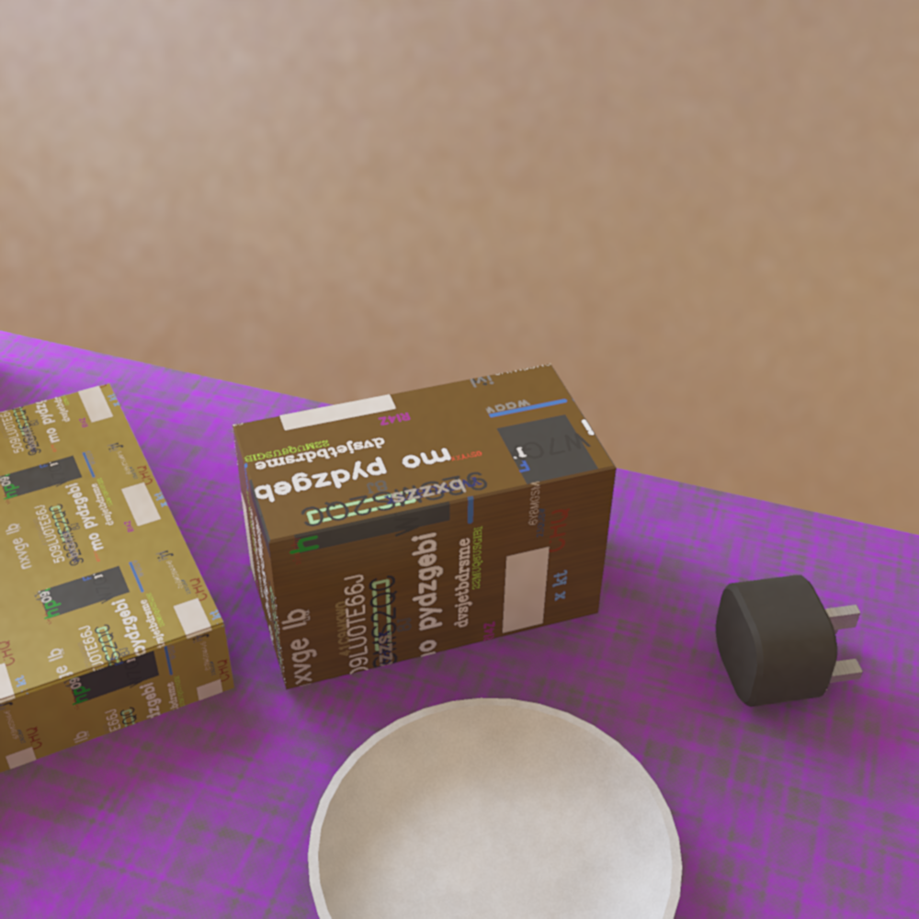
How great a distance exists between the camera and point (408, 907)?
41.0 centimetres

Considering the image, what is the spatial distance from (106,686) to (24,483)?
0.343ft

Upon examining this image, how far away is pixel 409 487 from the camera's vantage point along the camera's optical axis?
44.8cm

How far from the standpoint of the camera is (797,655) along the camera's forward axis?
454mm

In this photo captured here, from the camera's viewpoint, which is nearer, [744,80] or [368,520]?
[368,520]

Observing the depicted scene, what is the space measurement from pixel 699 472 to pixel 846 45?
11.58 inches

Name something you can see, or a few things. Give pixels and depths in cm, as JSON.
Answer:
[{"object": "box", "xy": [423, 520], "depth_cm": 44.4}]

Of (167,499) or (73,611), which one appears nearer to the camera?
(73,611)

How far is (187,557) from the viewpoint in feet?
1.577

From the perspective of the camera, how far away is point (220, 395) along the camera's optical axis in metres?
0.610

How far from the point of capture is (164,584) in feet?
1.544

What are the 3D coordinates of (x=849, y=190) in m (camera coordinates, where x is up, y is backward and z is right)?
(0.142, -0.681, 0.206)

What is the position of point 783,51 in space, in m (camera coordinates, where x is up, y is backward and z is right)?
(0.204, -0.645, 0.162)

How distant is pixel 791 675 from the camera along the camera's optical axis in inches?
18.00

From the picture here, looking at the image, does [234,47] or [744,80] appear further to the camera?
[234,47]

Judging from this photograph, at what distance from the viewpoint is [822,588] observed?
1.713 ft

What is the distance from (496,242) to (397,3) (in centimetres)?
15.0

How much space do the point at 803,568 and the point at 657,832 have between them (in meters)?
0.157
